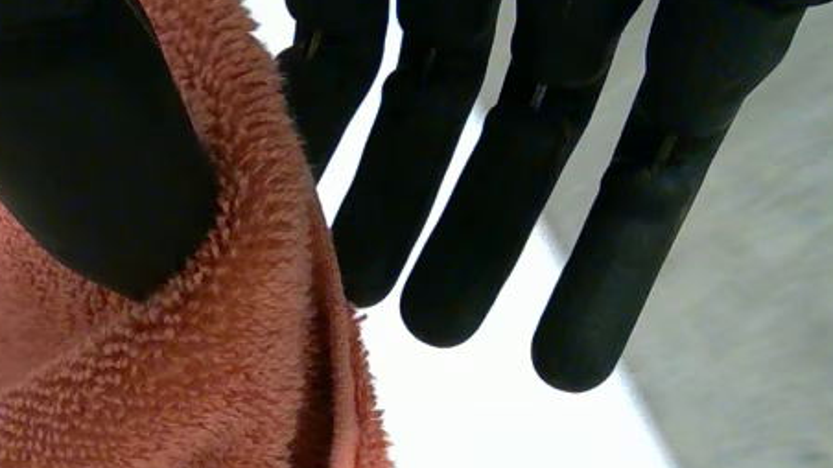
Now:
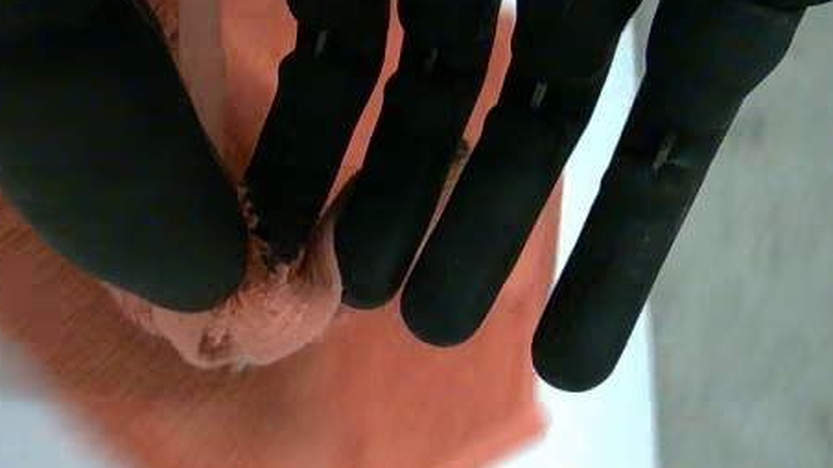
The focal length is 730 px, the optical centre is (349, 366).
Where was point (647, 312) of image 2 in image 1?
[646, 417]
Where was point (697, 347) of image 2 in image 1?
[695, 431]
